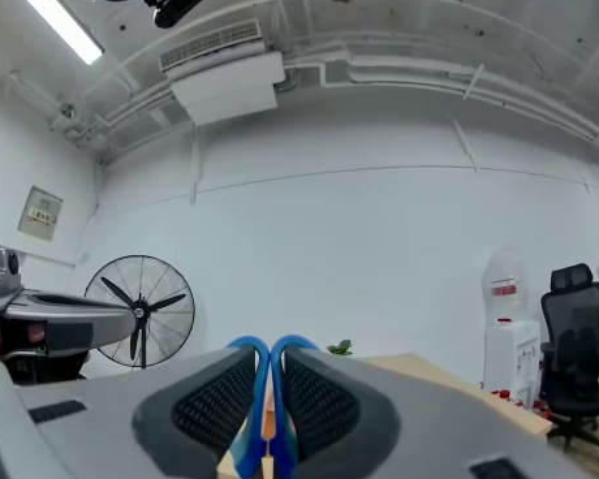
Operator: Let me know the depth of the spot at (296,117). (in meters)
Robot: The depth is 1.767 meters.
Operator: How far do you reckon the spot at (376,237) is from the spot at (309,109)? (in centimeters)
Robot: They're about 141.2 centimeters apart.
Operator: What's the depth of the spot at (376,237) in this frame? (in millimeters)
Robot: Estimated at 1311 millimeters.
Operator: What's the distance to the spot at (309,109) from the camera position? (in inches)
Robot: It's about 70.2 inches away.
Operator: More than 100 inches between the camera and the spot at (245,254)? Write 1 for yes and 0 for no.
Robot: 0
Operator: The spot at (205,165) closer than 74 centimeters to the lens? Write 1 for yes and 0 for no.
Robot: 0
